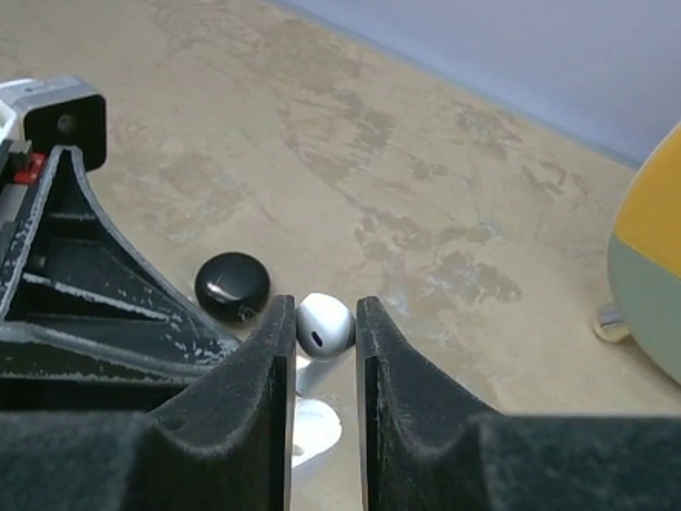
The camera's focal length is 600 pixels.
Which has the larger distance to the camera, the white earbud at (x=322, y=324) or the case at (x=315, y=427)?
The case
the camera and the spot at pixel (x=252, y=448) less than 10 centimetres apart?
Yep
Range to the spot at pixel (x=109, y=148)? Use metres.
0.478 metres
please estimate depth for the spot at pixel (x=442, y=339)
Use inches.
15.7 inches
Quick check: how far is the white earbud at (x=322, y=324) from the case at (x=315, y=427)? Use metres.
0.082 metres
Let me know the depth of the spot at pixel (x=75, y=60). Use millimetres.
540 millimetres
